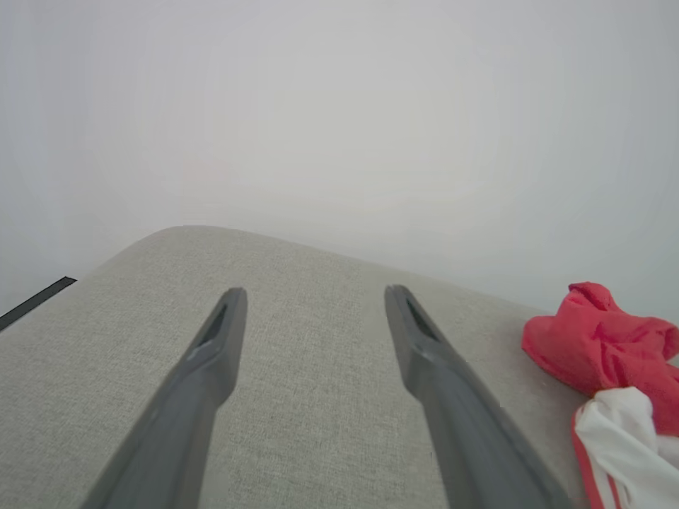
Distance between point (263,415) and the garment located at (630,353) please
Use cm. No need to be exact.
The estimated distance from the garment located at (630,353) to point (263,415) is 27 cm.
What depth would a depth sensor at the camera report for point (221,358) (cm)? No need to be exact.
From the lens, point (221,358) is about 8 cm away.
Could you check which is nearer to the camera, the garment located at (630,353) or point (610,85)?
In the comparison between the garment located at (630,353) and point (610,85), the closer to the camera is the garment located at (630,353).
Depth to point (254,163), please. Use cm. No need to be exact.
Looking through the camera, point (254,163) is about 57 cm away.
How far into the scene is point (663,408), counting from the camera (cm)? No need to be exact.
Point (663,408) sits 24 cm from the camera.
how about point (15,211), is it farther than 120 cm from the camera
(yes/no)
No.
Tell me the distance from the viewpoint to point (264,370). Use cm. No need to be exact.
Point (264,370) is at a depth of 27 cm.
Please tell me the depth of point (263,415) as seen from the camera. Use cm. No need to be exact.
Point (263,415) appears at a camera distance of 23 cm.
